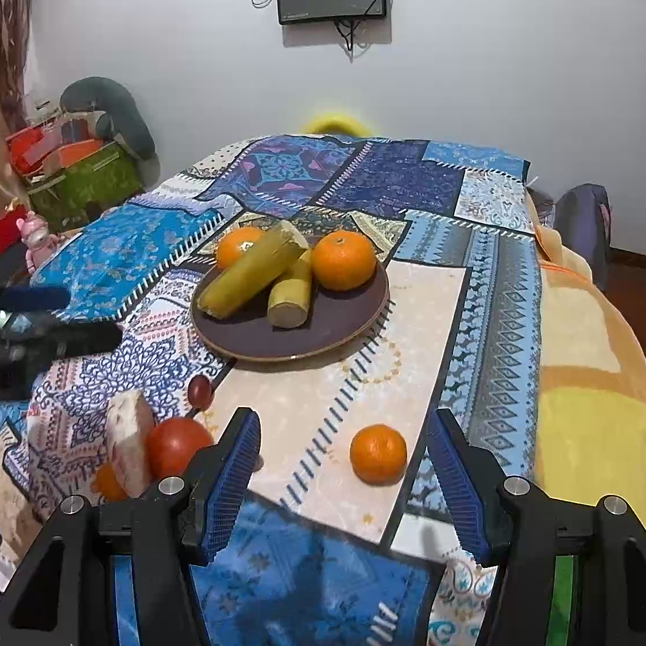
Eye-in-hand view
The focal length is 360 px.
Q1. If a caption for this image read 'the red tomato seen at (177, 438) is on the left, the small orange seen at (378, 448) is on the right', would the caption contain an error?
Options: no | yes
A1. no

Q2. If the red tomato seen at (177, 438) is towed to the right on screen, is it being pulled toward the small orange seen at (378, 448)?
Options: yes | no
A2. yes

